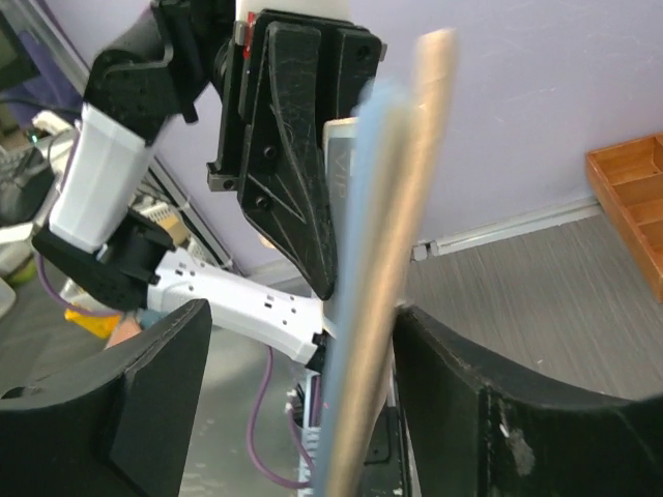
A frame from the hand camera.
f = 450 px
What is the true 3D distance from the spot at pixel 450,209 to the spot at pixel 464,202? Give it in cm. A rough figure will do. Spell it out. Answer: three centimetres
Need the farther of the spot at pixel 137,349 and the spot at pixel 515,204 from the camera. Answer: the spot at pixel 515,204
Between the spot at pixel 256,327 and the spot at pixel 176,198, how much farther out is the latter? Give it in cm. A rough figure will do. Spell it out. Answer: twenty-six centimetres
How far is it from the spot at pixel 176,198 over to the spot at pixel 256,327? Give it in cm. A rough figure will do. Spell it out. Answer: thirty-six centimetres
How far away does the spot at pixel 450,209 sit from the point where this was shot? Give it in cm. A rough figure will do. Spell it out. Answer: seventy-nine centimetres
